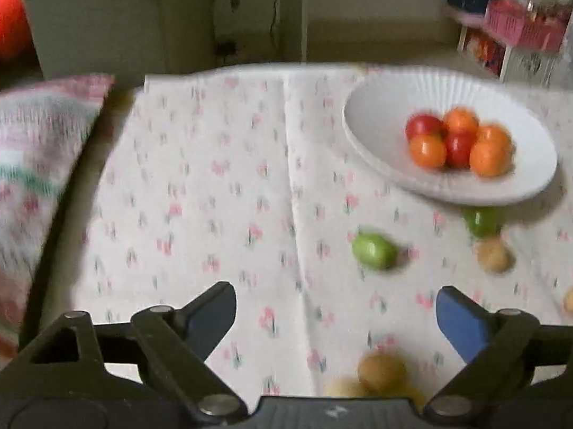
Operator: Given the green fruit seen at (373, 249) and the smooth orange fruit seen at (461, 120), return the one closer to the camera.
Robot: green fruit
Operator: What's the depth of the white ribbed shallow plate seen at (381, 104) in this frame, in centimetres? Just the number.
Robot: 39.4
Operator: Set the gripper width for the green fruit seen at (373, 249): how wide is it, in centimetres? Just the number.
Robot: 3.4
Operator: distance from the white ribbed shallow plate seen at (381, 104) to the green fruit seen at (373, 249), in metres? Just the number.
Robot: 0.180
